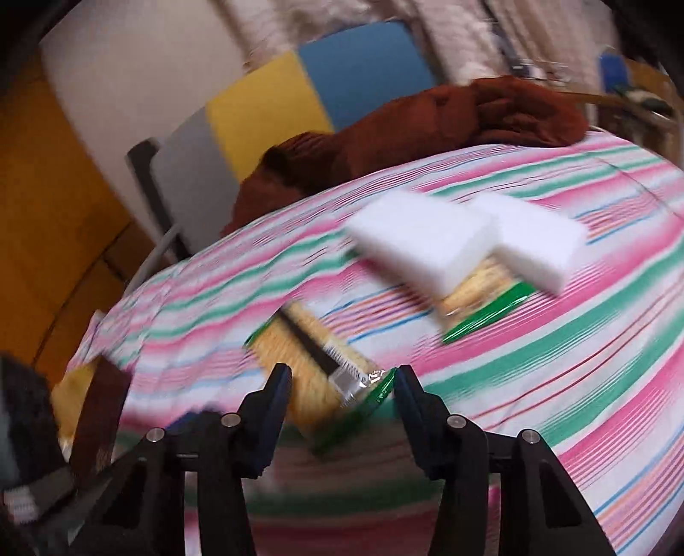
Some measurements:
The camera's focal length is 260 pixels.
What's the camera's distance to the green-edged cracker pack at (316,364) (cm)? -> about 14.3 cm
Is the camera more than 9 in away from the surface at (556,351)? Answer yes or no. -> no
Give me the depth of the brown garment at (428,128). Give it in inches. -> about 11.5 in
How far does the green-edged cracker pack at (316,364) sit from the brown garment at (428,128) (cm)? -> about 33.7 cm
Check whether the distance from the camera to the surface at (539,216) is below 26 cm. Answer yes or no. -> yes
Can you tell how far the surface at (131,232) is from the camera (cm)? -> about 112.5 cm
